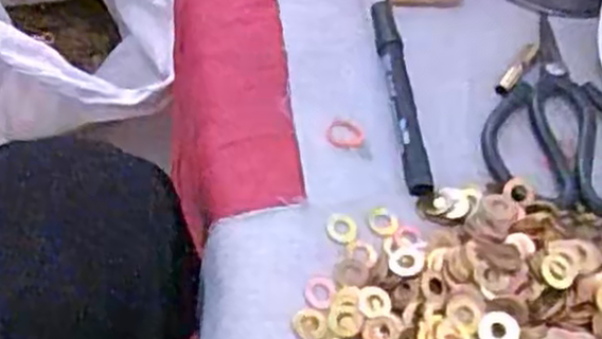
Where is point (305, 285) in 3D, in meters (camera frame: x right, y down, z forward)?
(0.002, 0.056, 0.394)

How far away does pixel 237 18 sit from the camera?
469mm

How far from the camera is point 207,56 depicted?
1.457 ft

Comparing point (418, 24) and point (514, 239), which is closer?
point (514, 239)

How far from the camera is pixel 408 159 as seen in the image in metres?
0.43

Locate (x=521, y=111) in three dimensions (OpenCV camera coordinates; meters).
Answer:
(0.127, -0.034, 0.467)

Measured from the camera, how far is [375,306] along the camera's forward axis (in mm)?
385

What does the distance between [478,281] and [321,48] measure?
0.540 feet

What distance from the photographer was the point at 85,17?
0.97 m

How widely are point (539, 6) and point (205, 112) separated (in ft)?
0.75

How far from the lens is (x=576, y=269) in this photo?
38.5 cm

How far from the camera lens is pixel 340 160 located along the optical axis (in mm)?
433

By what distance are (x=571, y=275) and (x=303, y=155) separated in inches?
5.74

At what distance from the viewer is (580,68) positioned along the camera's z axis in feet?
1.67

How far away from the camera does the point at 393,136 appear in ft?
1.44

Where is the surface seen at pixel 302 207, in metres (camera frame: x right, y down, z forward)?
(0.001, 0.019, 0.414)

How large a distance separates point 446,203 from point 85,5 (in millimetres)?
672

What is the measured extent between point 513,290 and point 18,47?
0.47 meters

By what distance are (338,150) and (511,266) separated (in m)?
0.11
